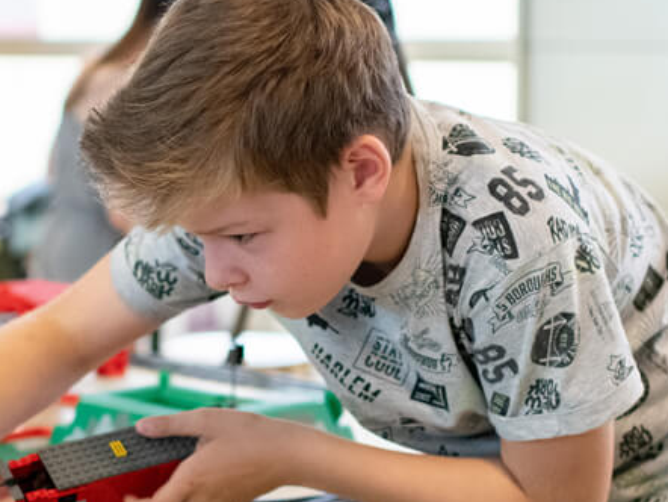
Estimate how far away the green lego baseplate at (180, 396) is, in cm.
185.2
